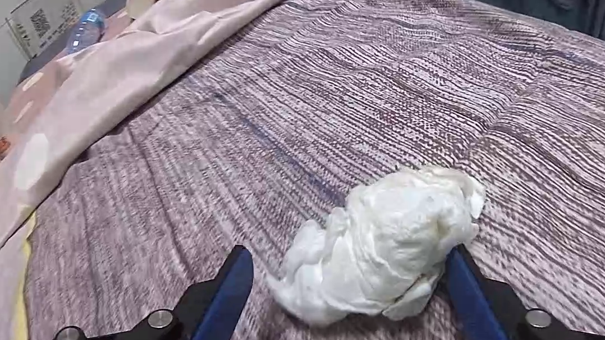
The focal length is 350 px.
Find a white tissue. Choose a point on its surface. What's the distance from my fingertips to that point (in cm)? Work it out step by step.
Where the fingertips would meet: at (354, 259), depth ≈ 12.9 cm
White tissue: at (379, 253), depth ≈ 11.2 cm
Ahead = object depth − fingertip depth = 11.2 − 12.9 = -1.7 cm
Right of the fingertips ≈ 0.8 cm
Down from the fingertips ≈ -0.7 cm
Distance = √(ahead² + right² + down²) = √((-1.7)² + 0.8² + (-0.7)²) = 2.0 cm
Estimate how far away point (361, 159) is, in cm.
18.5
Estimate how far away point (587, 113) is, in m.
0.156
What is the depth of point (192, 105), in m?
0.288
